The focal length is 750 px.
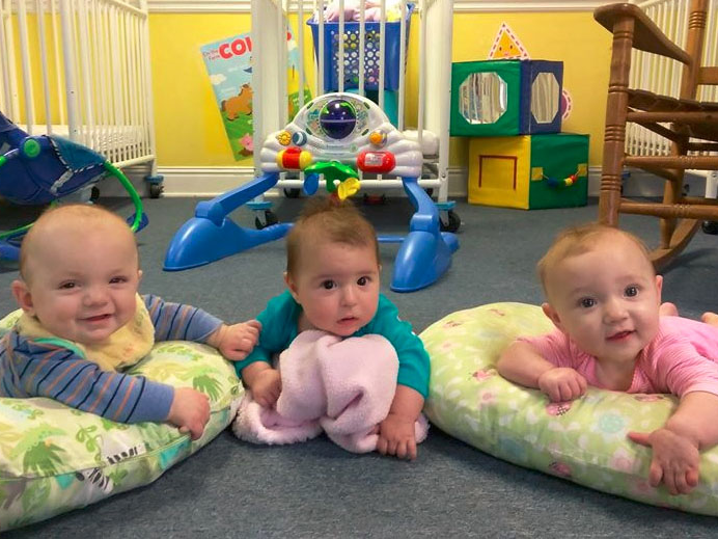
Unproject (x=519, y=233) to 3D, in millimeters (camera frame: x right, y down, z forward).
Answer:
(514, -116, 2402)

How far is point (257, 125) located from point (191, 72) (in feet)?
3.26

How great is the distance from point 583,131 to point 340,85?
1.38 meters

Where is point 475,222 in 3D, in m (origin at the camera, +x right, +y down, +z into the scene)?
(0.41, -0.16, 2.62)

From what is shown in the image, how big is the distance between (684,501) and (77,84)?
2269mm

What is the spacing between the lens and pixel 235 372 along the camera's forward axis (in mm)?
990

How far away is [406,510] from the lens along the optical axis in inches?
29.5

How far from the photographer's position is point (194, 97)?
3190 mm

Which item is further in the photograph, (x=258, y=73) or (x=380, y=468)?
(x=258, y=73)

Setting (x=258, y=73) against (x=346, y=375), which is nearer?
(x=346, y=375)

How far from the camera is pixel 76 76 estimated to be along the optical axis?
2.44m

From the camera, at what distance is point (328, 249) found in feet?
2.94

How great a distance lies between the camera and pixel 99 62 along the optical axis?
107 inches

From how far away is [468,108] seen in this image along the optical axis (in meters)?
2.92

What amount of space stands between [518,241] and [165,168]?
1.73 meters

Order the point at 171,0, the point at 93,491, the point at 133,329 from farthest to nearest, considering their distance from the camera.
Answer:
the point at 171,0
the point at 133,329
the point at 93,491

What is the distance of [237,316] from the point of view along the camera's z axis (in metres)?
1.44

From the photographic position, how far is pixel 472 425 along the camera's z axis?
87cm

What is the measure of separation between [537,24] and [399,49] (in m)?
0.89

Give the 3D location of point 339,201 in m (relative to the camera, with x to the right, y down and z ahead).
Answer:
(-0.03, -0.09, 1.00)

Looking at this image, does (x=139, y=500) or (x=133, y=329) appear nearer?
(x=139, y=500)

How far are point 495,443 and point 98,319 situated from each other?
47 cm

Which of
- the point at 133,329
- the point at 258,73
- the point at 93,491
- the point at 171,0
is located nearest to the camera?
the point at 93,491
